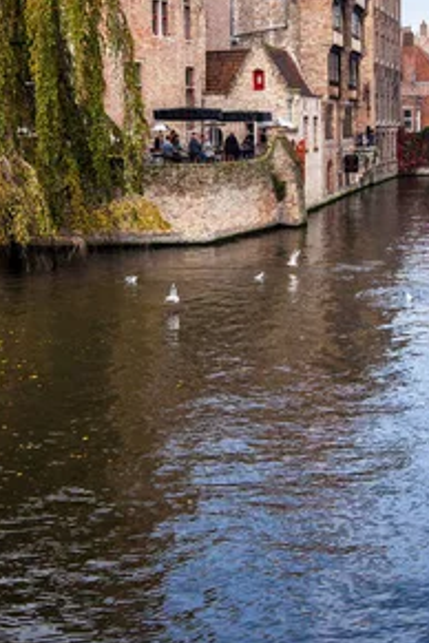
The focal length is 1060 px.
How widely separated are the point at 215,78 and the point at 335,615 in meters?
35.6

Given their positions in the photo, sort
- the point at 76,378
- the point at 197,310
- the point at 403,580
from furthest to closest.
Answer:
1. the point at 197,310
2. the point at 76,378
3. the point at 403,580

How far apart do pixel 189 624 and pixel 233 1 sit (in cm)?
4253

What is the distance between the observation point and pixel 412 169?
234 ft

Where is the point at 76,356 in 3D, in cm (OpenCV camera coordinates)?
(-224, 56, 1749)

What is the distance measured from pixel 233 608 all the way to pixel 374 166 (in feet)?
176

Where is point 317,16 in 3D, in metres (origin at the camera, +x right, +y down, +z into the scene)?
(4.63, -13.68, 46.62)

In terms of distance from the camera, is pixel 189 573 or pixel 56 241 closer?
pixel 189 573

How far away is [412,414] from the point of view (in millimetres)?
14433

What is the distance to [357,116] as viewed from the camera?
186ft

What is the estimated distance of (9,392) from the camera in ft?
50.7

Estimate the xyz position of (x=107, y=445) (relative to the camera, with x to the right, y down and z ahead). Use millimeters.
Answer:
(-1299, 1484, 13199)

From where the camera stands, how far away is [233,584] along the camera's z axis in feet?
31.5

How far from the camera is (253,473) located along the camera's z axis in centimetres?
1223

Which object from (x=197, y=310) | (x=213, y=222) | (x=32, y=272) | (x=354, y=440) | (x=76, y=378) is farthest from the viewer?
(x=213, y=222)

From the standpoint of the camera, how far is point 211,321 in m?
20.2

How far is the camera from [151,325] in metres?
19.8

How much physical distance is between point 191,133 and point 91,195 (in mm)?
12693

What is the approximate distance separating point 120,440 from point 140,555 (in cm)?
329

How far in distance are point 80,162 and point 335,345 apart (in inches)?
438

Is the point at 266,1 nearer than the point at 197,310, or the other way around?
the point at 197,310

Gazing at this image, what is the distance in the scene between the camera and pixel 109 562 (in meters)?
10.0

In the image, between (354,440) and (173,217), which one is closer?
(354,440)
